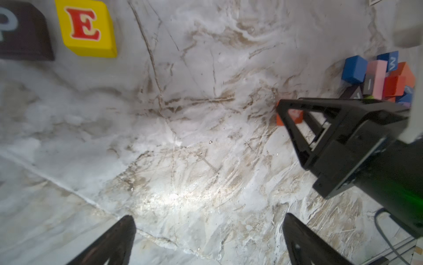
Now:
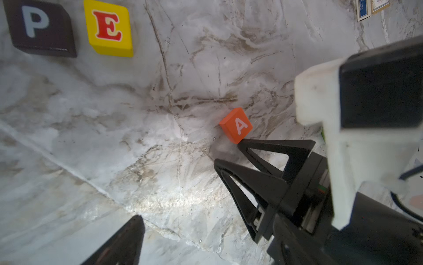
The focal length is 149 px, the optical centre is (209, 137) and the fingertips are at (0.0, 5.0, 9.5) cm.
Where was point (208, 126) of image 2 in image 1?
[203, 129]
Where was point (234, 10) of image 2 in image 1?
[229, 0]
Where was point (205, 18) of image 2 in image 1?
[196, 11]
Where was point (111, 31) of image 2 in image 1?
[87, 29]
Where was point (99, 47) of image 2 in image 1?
[75, 48]
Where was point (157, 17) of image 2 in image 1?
[142, 11]
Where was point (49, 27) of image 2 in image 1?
[19, 29]
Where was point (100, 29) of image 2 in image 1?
[75, 27]
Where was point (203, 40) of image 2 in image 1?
[195, 35]
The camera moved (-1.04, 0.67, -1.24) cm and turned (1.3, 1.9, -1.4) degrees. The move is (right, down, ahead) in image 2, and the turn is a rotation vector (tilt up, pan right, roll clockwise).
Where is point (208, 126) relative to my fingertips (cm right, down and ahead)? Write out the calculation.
Match in image 1: (203, 129)
Lens distortion: small
Corrected for the turn = (203, 129) rotated by (-1.3, -1.9, 1.4) degrees = (198, 132)
Shift in x = 198 − 208 = -10 px
Pixels from centre = 198 − 209 = -11 px
Depth = (focal length × move right − pixels from centre × move ahead) / shift = (149 × (-1.04) − (-11) × (-1.24)) / (-10) = (-154.96 − 13.64) / (-10) = -168.6 / (-10) = 16.9 cm
Right of the camera = (x − centre x) × depth / focal length = (208 − 209) × 16.9 / 149 = -0.1 cm
Down from the camera = (y − centre y) × depth / focal length = (126 − 137) × 16.9 / 149 = -1.2 cm
Offset = (right, down, depth) − fingertips = (-0.1, -1.2, 16.9) − (0.0, 5.0, 9.5) = (-0.1, -6.2, 7.4) cm
Between the fingers? no
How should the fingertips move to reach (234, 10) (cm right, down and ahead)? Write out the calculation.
Match in image 1: (229, 0)
Lens distortion: small
Corrected for the turn = (229, 0) rotated by (-1.3, -1.9, 1.4) degrees = (227, 7)
Shift in x = 227 − 234 = -7 px, too small to triangulate
Estimated depth ≈ 16.8 cm
Right of the camera ≈ 2.9 cm
Down from the camera ≈ -13.4 cm
Offset = (right, down, depth) − fingertips = (2.9, -13.4, 16.8) − (0.0, 5.0, 9.5) = (2.9, -18.4, 7.3) cm
Between the fingers? no
